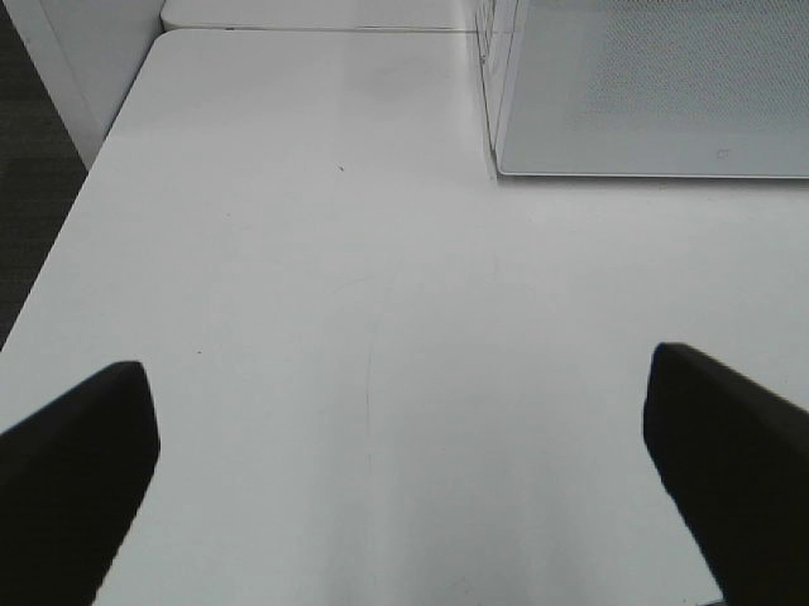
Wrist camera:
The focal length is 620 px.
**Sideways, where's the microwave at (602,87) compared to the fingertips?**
14.8 centimeters to the right

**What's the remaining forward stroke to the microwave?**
about 36.3 centimeters

